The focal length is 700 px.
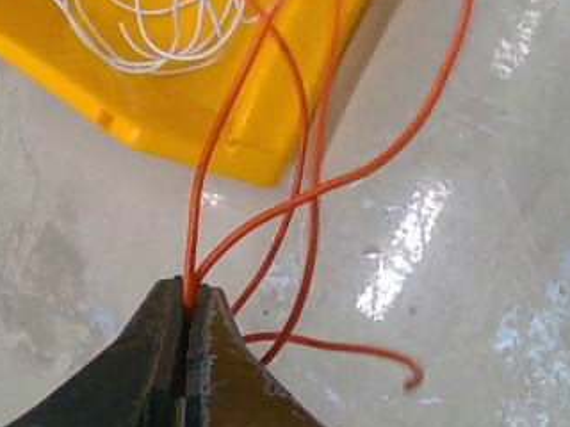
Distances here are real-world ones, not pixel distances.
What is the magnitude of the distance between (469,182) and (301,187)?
0.07 meters

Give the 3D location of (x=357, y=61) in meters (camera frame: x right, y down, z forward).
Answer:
(0.031, -0.066, 0.304)

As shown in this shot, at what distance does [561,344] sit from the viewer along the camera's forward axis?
0.910 ft

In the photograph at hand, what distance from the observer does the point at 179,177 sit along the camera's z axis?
0.35 metres

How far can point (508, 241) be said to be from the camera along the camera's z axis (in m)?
0.28

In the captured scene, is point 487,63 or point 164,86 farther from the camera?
point 164,86

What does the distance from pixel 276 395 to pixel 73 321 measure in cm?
32.0

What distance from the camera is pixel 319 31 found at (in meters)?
0.27

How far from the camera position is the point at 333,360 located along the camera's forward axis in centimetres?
31.8

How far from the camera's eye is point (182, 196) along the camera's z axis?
0.35 metres

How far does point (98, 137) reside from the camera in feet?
1.21

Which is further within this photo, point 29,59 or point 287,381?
point 29,59

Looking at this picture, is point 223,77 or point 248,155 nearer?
point 248,155

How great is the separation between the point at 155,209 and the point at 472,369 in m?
0.17

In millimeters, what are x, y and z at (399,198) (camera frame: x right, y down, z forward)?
(48, -7, 300)

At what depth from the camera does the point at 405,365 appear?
30.4 cm

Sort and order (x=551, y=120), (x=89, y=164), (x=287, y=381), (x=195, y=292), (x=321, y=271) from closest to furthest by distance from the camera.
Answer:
1. (x=287, y=381)
2. (x=195, y=292)
3. (x=551, y=120)
4. (x=321, y=271)
5. (x=89, y=164)

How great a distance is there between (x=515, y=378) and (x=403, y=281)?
5.7 centimetres

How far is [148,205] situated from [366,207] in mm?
117

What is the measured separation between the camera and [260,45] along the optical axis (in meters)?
0.28

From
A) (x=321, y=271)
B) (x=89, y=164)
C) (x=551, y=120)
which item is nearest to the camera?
(x=551, y=120)

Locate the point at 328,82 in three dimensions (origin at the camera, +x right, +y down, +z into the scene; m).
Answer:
(0.019, -0.058, 0.308)

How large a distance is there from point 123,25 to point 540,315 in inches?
8.79
